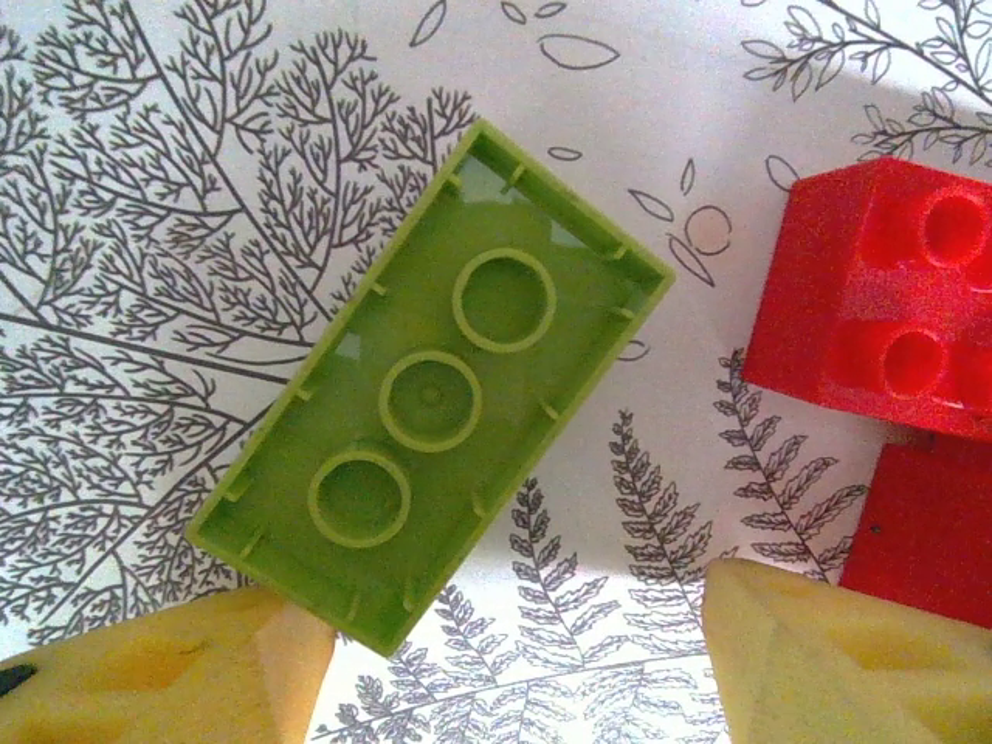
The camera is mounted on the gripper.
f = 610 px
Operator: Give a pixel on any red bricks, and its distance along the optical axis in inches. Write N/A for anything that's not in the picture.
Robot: 890,295, 2.9 in
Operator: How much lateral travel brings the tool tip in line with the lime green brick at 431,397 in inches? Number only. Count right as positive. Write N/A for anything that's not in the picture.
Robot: -0.4
